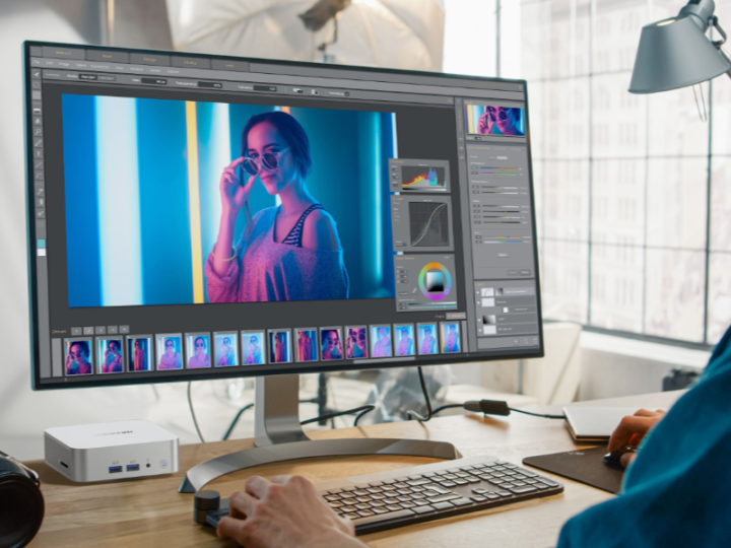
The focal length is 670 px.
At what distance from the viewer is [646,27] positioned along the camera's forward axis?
1576 mm

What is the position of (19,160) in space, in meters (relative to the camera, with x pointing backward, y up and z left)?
(-1.78, 0.30, 0.91)

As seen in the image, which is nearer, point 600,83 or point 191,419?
point 191,419

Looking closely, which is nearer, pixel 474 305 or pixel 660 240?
pixel 474 305

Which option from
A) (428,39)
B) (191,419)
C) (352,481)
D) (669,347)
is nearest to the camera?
(352,481)

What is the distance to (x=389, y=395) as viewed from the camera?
2.81 metres

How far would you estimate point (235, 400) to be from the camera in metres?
2.23

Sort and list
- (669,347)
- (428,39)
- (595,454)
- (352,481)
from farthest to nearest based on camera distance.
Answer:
(669,347) → (428,39) → (595,454) → (352,481)

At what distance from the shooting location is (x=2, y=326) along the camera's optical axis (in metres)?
1.75

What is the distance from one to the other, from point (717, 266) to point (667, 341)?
0.50 m

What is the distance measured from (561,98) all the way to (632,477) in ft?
13.6

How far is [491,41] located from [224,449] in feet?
13.2

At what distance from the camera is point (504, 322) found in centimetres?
105

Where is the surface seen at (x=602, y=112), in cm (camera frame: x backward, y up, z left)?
(-403, 97, -142)

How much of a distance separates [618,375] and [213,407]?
2.51 meters

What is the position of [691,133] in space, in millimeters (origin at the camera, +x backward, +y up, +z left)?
(-3516, 733, -1700)

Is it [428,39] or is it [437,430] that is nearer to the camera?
[437,430]

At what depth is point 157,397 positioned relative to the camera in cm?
204

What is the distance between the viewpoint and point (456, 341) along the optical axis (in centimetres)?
102

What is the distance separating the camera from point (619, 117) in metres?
3.92

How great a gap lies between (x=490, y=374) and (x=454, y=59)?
199 cm

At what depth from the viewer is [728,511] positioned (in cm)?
34

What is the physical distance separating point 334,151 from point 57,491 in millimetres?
580
